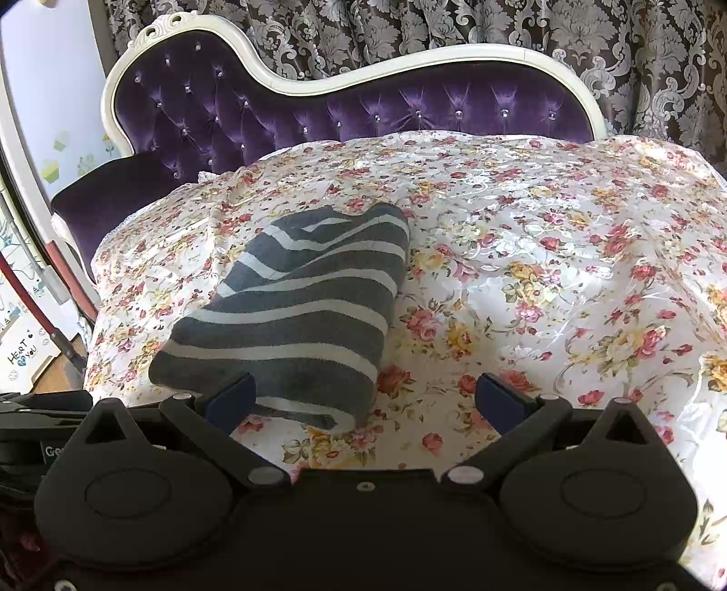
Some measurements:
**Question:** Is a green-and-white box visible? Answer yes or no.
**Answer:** no

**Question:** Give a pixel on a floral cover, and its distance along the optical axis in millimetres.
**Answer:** column 545, row 282, 267 millimeters

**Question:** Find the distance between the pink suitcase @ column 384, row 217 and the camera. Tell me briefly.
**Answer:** I don't see any pink suitcase in this image.

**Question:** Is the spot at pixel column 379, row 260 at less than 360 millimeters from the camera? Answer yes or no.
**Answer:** yes

